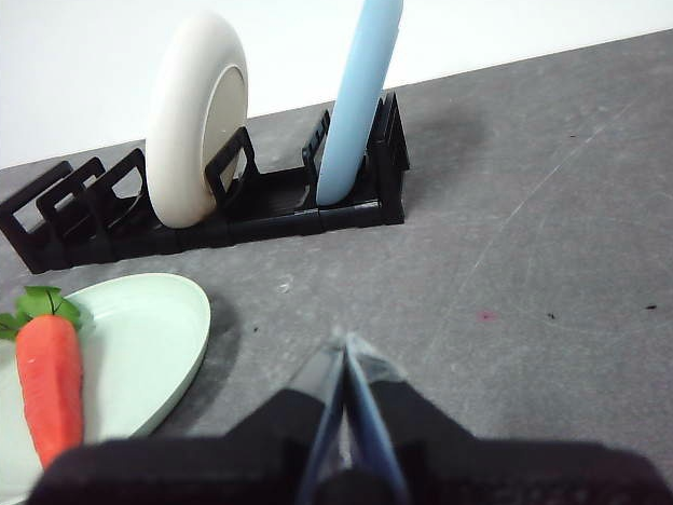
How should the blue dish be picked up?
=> Grip it gently by its upper edge and lift it straight up.
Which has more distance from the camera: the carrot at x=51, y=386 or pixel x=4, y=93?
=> pixel x=4, y=93
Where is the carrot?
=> On the pale green plate
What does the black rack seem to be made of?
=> It seems to be made of plastic.
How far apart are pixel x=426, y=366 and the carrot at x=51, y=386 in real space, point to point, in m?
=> 0.230 m
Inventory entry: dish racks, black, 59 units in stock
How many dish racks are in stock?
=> 59 units
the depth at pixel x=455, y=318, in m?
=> 0.303 m
